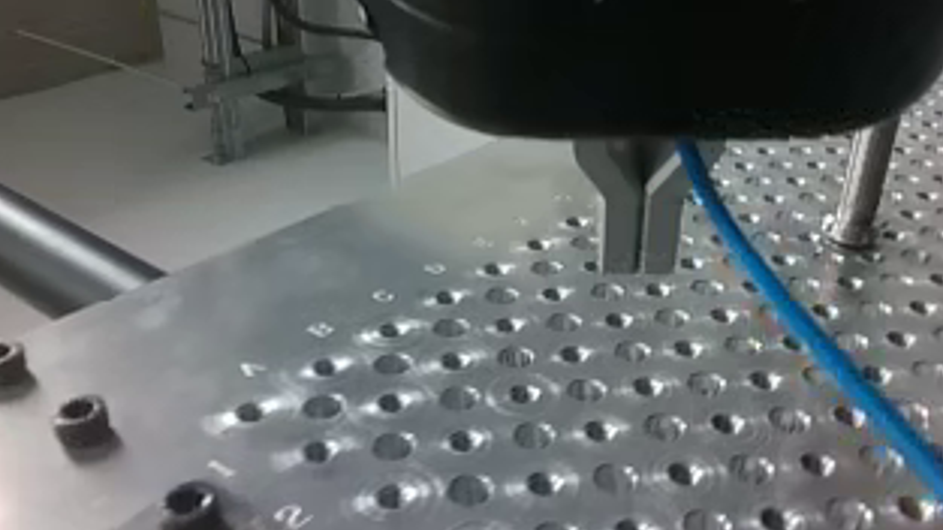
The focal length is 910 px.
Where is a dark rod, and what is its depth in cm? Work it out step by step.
Pixel: (25, 248)
Endpoints: (2, 284), (42, 210)
Span in the image = √((42 - 2)² + (284 - 210)²) = 84 px
Physical span ≈ 2.8 cm
Distance from the camera = focal length × physical span / span in the image = 910 × 2.8 / 84 = 30.3 cm
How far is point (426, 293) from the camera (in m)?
0.239
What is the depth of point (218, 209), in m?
1.765
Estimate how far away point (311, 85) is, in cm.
210.4
